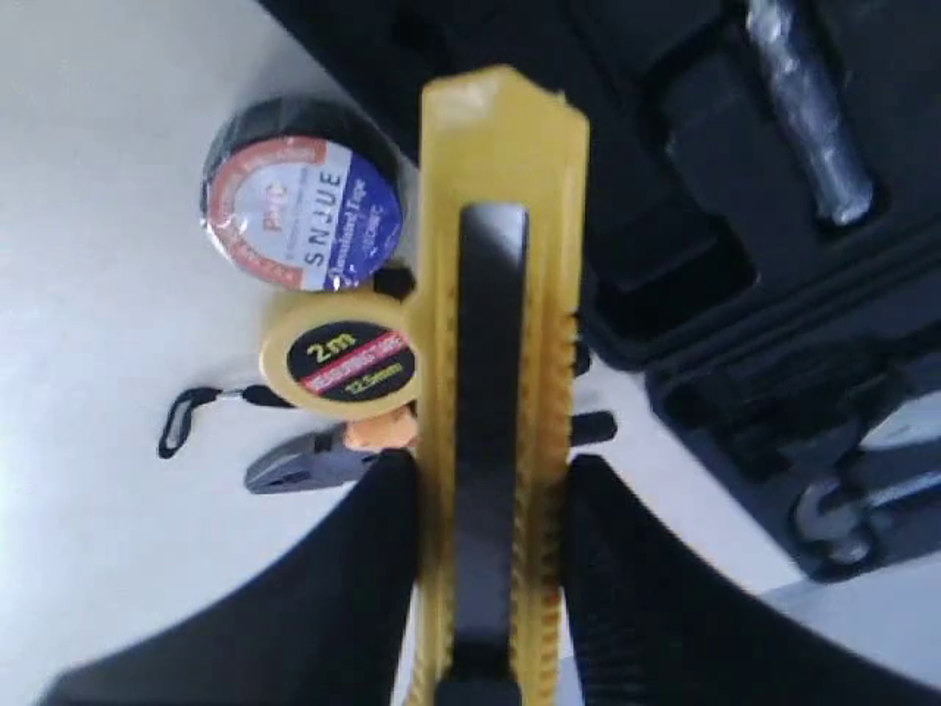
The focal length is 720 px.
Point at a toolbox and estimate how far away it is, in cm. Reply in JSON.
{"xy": [762, 275], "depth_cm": 21.9}
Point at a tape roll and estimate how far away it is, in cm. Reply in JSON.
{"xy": [299, 197], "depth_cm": 18.9}
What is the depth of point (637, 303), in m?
0.24
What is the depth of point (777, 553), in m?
0.43
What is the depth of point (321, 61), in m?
0.15
